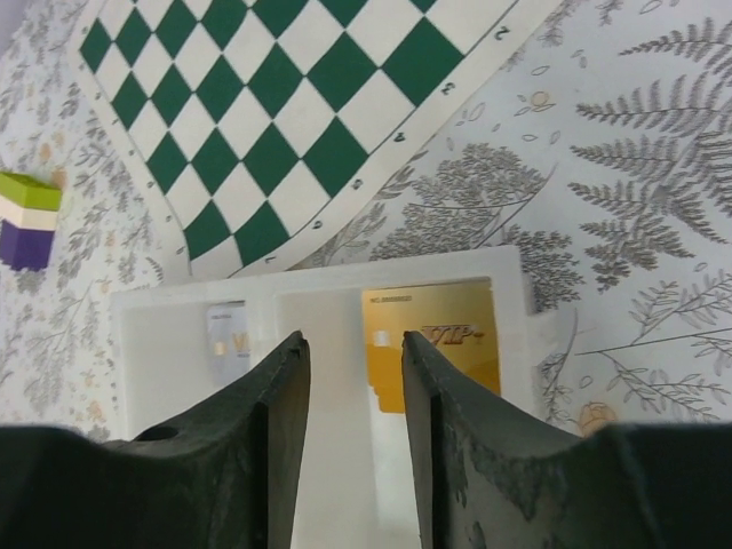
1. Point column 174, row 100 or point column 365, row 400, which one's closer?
point column 365, row 400
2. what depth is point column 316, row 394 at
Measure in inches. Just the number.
10
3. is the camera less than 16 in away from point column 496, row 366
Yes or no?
yes
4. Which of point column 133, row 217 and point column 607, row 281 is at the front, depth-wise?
point column 607, row 281
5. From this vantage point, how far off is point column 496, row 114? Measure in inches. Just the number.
10
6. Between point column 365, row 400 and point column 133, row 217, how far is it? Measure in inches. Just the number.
10
